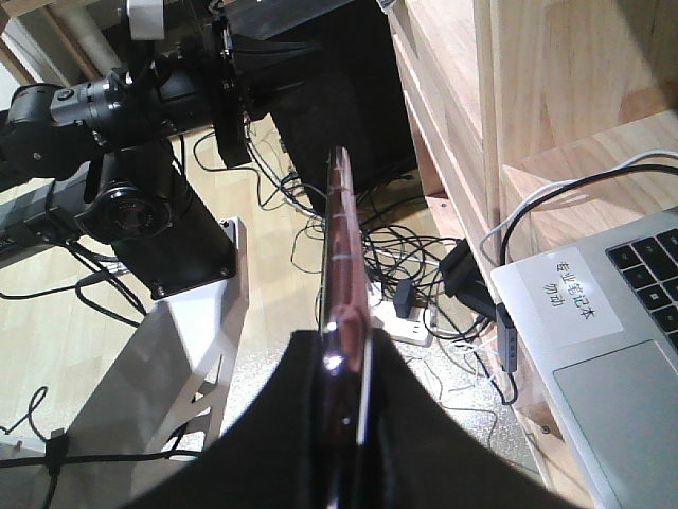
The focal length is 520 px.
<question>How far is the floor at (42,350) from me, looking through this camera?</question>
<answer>Approximately 151.8 cm.</answer>
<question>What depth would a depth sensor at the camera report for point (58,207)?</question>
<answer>I'd estimate 46.3 cm.</answer>
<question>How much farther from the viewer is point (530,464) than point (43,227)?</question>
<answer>Around 57.1 cm, I think.</answer>
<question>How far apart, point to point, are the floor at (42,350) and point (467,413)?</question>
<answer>About 119.6 cm.</answer>
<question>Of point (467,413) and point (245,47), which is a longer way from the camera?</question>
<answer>Point (467,413).</answer>
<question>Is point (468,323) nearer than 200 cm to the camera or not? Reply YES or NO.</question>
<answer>YES</answer>
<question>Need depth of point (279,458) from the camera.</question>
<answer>The camera is 6.8 cm from point (279,458).</answer>
